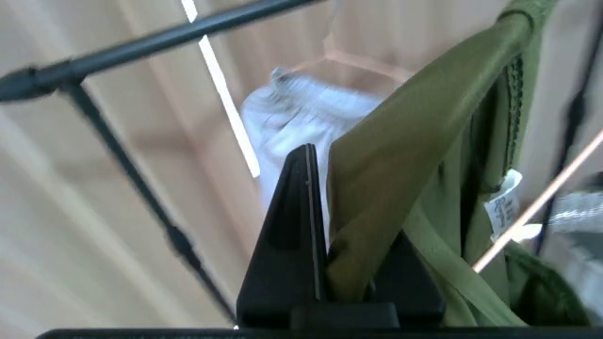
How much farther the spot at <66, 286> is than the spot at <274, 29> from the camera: 23.8 cm.
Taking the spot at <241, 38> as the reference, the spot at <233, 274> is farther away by 38.1 cm.
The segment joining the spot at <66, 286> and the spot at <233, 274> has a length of 47.4 cm.
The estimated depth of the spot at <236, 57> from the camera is 65.0 cm.
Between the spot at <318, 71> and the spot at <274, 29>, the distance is 13.2 cm.
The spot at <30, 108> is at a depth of 62.1 cm.
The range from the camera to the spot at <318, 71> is 69.3 cm.
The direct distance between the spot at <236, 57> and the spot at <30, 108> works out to 43.5 cm.
